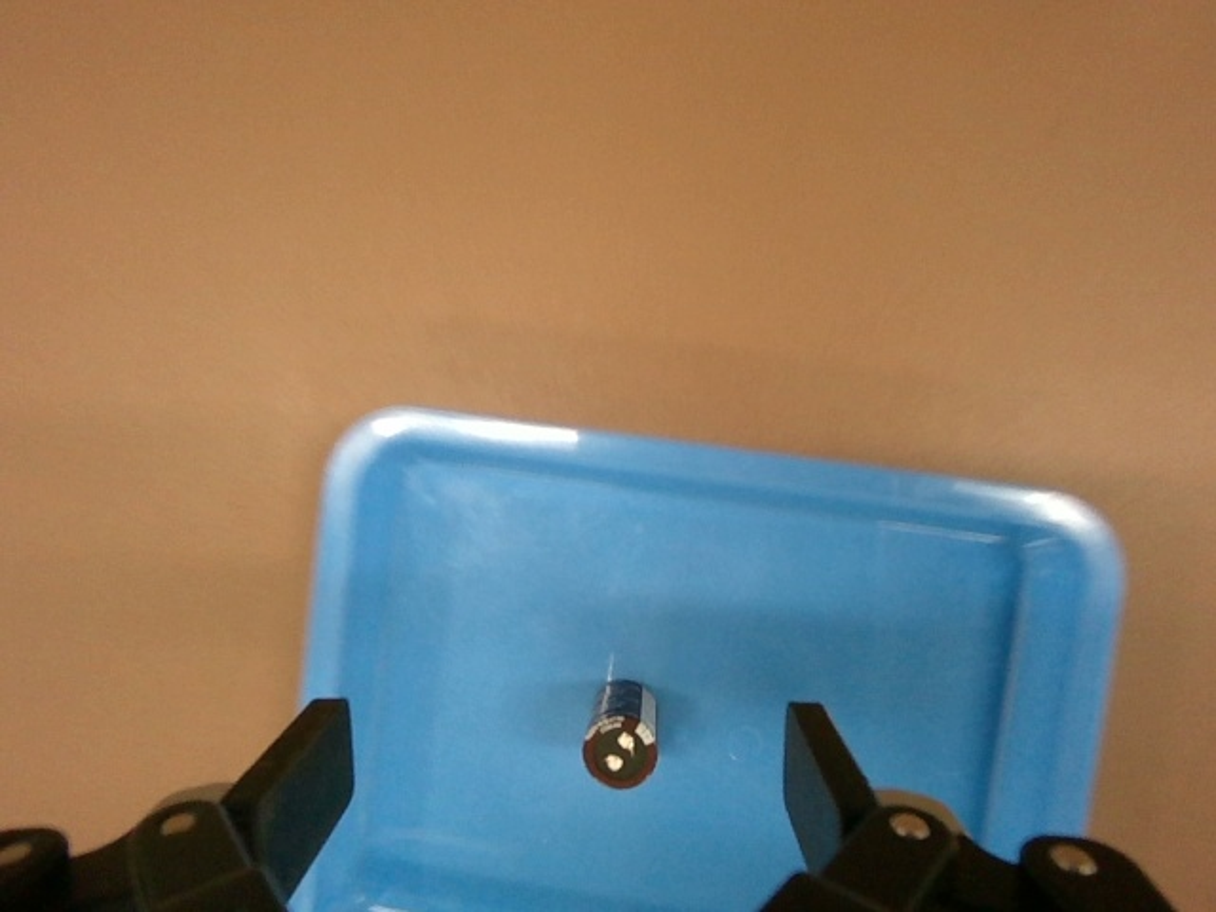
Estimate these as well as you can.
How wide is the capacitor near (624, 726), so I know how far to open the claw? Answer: Approximately 0.028 m.
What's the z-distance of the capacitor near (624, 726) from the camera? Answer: Approximately 0.286 m.
